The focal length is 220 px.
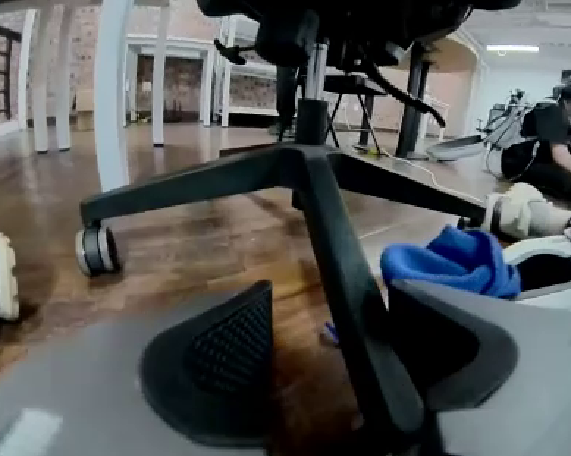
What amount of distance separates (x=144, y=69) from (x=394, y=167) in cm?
257.3

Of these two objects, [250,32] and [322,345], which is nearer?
[322,345]

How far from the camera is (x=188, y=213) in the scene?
46.3 centimetres

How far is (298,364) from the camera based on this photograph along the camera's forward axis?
0.212 m

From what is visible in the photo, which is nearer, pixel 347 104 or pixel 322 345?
pixel 322 345

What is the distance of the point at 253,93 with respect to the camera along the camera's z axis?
235.8 centimetres

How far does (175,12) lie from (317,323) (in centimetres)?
295.1

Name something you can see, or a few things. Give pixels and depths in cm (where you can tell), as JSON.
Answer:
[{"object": "blue cloth", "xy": [452, 261], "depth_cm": 11.2}, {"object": "small black caster", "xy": [96, 248]}, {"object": "chair leg", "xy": [338, 225]}]

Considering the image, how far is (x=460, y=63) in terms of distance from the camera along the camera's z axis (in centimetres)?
90.5

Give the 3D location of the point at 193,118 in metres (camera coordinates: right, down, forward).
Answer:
(-1.071, -1.154, 2.232)

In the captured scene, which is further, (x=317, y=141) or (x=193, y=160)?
(x=193, y=160)

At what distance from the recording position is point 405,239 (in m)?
0.399

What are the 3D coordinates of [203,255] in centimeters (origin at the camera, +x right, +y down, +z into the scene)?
(-12.6, 4.5, 35.1)

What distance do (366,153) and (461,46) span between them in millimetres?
859

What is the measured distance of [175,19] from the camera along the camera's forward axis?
64.75 inches

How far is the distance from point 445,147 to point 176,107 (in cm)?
261.1

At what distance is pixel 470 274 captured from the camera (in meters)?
0.097

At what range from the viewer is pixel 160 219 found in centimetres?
43.4
